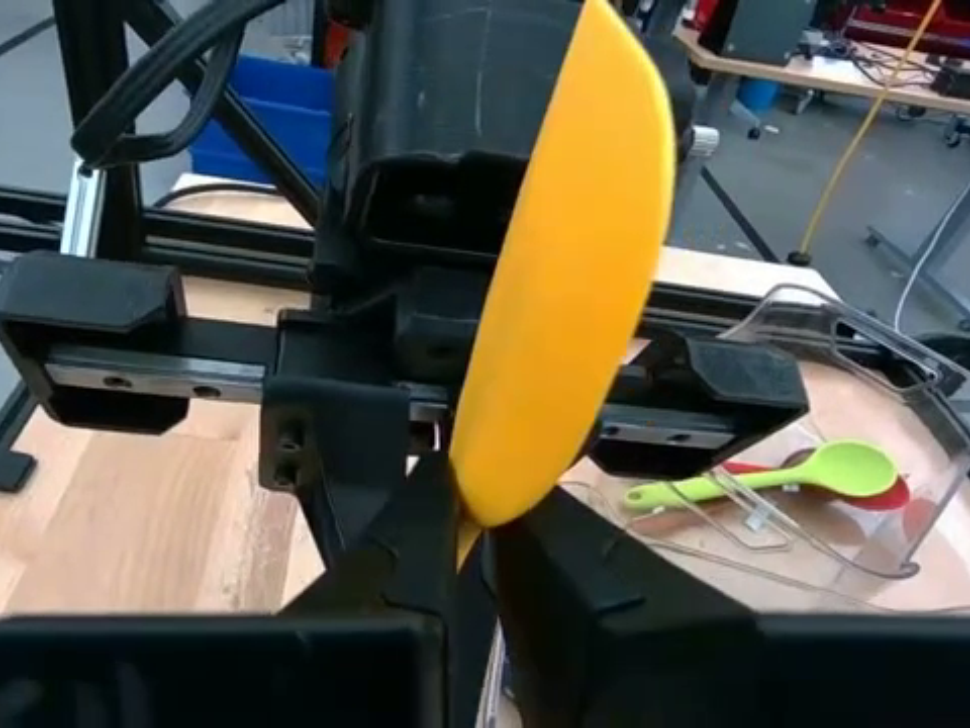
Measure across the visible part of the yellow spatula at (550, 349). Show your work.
Actual span ≈ 5.8 cm
Edges: (495, 525), (644, 51)
Span in the image = √((644 - 495)² + (525 - 51)²) = 497 px
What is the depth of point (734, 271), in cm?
75.7
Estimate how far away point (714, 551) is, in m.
0.44
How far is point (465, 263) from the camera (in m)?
0.15
